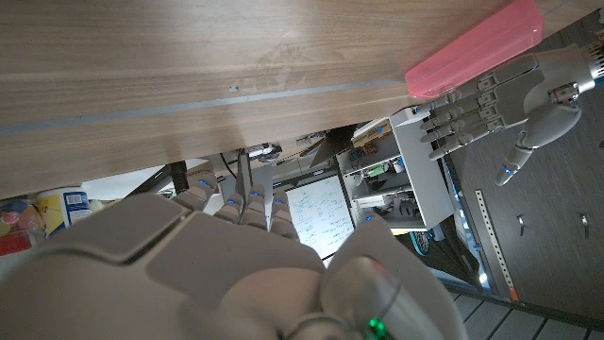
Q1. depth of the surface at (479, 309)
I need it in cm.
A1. About 172.9 cm

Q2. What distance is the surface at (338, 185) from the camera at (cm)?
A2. About 225.6 cm

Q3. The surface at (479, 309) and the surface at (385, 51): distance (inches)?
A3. About 90.0 in

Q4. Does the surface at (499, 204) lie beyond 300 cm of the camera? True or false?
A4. False

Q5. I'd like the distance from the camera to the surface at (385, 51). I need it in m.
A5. About 0.348 m

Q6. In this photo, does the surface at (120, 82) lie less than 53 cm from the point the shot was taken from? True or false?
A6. True

